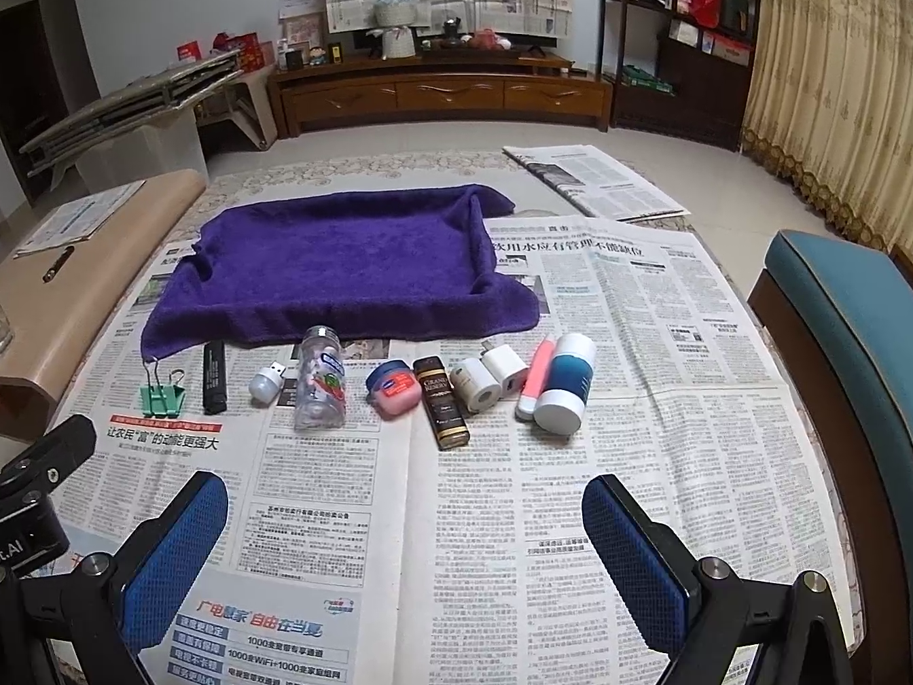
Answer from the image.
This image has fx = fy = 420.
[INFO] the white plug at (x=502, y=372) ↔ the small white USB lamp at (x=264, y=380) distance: 18.5 cm.
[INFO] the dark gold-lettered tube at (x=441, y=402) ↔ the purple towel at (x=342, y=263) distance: 21.2 cm.
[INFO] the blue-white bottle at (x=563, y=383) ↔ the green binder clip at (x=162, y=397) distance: 33.1 cm.
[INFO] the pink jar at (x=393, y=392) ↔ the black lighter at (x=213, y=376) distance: 16.3 cm.
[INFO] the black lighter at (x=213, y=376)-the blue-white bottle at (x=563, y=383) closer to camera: The blue-white bottle.
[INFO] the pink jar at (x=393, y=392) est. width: 4.0 cm.
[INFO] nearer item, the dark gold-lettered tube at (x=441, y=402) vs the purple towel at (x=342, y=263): The dark gold-lettered tube.
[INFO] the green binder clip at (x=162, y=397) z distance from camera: 32.6 cm.
